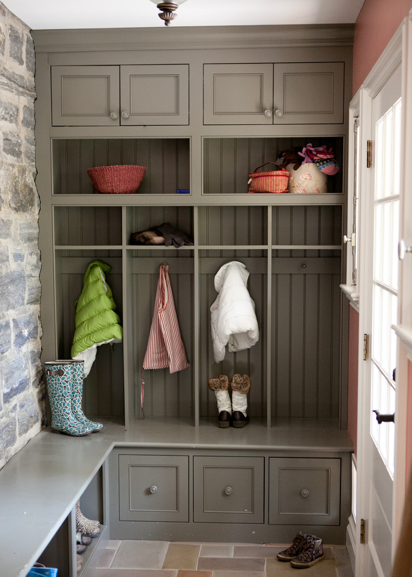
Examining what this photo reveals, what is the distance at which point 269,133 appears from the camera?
316 cm

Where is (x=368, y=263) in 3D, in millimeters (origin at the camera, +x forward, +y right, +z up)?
(2510, 712, 111)

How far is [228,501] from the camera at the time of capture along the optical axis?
3078 millimetres

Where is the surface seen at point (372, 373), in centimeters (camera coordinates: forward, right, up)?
(251, 73, -37)

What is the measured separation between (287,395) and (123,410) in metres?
1.03

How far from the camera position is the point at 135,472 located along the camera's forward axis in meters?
3.12

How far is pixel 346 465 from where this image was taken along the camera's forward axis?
3016 millimetres

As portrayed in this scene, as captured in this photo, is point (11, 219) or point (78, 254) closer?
point (11, 219)

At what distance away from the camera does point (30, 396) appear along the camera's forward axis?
3107 millimetres

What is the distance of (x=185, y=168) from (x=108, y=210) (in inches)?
21.4

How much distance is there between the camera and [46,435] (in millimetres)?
3180

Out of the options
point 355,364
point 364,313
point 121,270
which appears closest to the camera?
point 364,313

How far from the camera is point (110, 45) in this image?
124 inches

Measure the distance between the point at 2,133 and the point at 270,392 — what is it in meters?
2.00

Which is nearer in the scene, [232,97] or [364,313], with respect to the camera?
[364,313]

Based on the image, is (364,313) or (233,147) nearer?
(364,313)

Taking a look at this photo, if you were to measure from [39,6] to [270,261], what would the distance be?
5.78ft

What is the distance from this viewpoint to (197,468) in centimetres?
308

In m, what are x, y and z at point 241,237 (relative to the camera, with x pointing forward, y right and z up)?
(3.51, 0.22, 0.31)

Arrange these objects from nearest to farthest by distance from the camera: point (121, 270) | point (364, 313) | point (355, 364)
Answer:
point (364, 313)
point (355, 364)
point (121, 270)

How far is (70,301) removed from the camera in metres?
3.57

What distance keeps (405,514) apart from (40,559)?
175cm

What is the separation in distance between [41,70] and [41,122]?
285 mm
